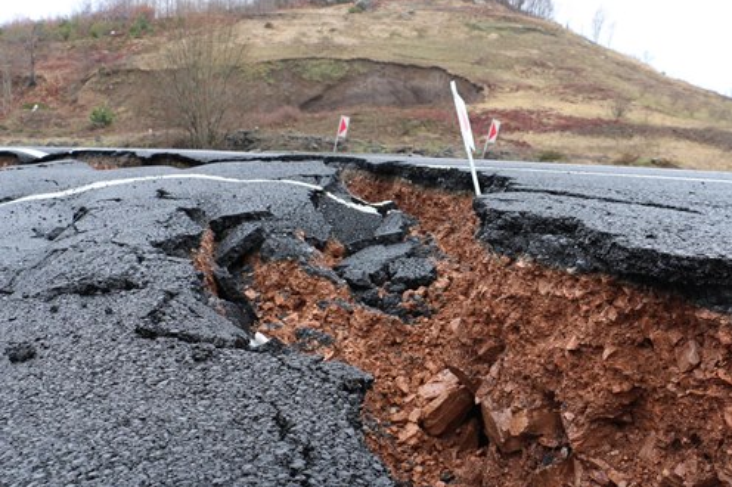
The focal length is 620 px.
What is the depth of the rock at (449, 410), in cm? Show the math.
Opposite edges: (422, 429), (471, 392)
Actual size ≈ 29.9 cm
Size in the image = sqrt((471 - 422)^2 + (429 - 392)^2) = 61 px
Distance from the camera = focal length * actual size / size in the image = 620 * 29.9 / 61 = 303.9 cm
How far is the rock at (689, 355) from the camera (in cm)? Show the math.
Opposite edges: (688, 339), (688, 371)
Actual size ≈ 11.0 cm
Size in the image = 371 - 339 = 32 px
Distance from the camera = focal length * actual size / size in the image = 620 * 11.0 / 32 = 213.1 cm
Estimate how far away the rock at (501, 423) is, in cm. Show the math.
Opposite edges: (481, 401), (520, 449)
Actual size ≈ 26.2 cm
Size in the image = sqrt((520 - 481)^2 + (449 - 401)^2) = 62 px
Distance from the camera = focal length * actual size / size in the image = 620 * 26.2 / 62 = 262.0 cm
